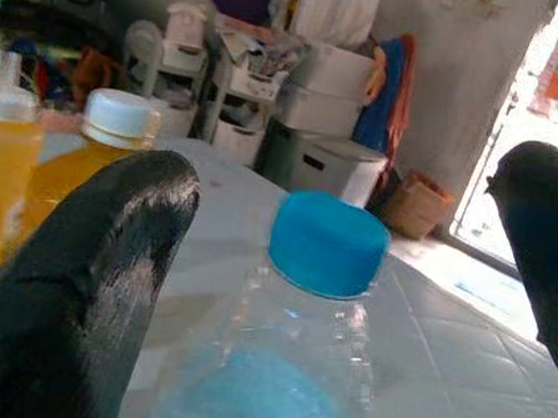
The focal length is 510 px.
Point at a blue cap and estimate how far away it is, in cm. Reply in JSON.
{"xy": [327, 248], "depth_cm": 12.1}
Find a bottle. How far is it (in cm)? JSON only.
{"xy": [275, 376], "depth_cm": 12.3}
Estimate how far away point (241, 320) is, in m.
0.130
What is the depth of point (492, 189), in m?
0.107
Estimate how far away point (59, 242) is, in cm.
6.3
